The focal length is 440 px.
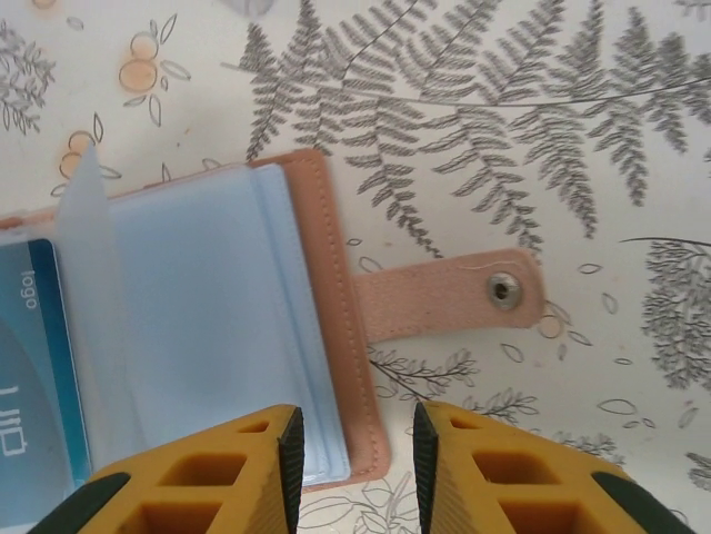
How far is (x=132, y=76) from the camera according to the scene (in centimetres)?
14.4

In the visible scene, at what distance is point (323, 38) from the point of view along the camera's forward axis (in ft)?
0.464

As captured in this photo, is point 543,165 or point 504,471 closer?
point 504,471

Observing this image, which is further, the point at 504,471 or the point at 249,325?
the point at 249,325

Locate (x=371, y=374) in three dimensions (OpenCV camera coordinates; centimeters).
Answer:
(0.5, 3.4, 13.9)

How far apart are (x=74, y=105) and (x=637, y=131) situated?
7.20 inches

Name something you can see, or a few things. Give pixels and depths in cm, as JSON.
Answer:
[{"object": "card holder", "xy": [221, 333], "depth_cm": 14.1}, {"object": "teal card", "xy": [27, 366], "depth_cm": 13.6}]

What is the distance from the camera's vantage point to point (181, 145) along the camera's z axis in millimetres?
143

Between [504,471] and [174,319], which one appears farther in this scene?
[174,319]

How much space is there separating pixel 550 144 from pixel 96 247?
0.151 metres

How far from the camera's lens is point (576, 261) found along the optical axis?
136 mm

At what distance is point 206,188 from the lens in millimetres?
142

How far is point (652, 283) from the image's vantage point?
0.134 metres

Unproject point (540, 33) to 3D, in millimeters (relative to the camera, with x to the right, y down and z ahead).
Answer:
(58, -74, 138)

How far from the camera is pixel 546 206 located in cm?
13.7

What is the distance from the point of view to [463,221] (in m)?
0.138

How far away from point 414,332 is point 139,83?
12.2 centimetres

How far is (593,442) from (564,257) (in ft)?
0.190
